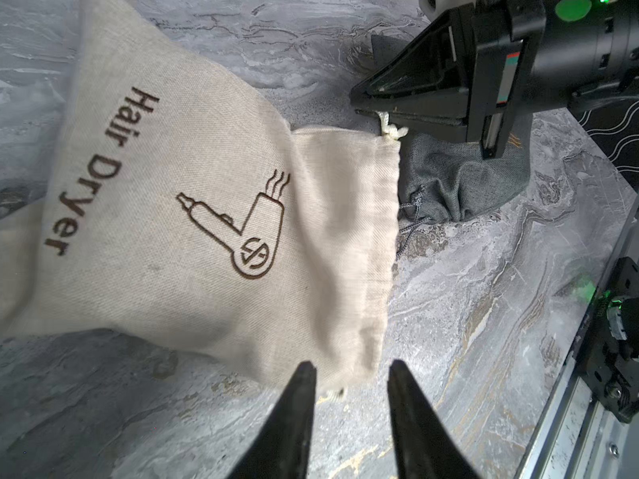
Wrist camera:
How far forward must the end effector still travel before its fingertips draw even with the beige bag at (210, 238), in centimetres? Roughly 7 centimetres ahead of the tips.
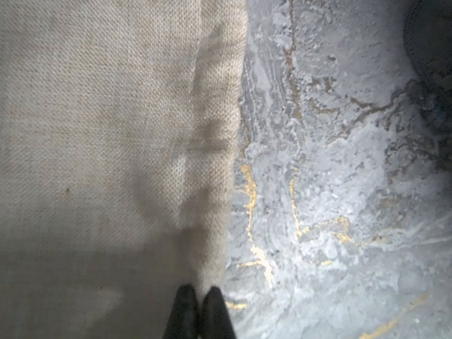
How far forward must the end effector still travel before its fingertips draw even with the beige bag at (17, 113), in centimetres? Roughly 3 centimetres ahead of the tips.
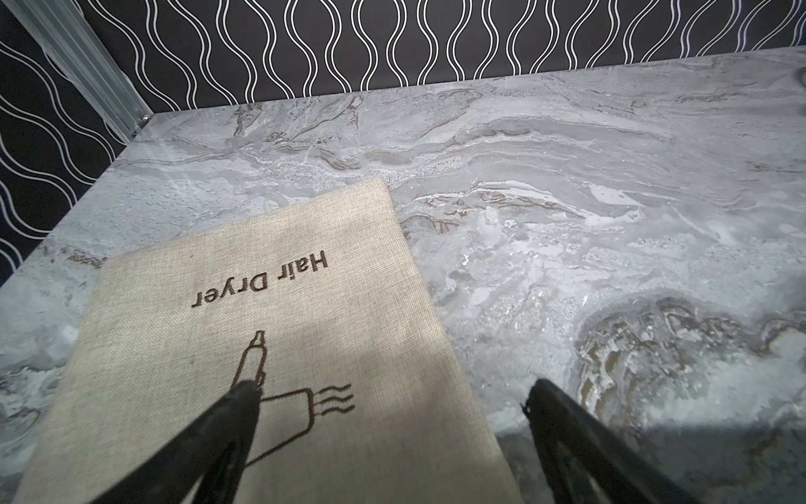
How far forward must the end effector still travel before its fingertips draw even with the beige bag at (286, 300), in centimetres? Roughly 9 centimetres ahead of the tips.
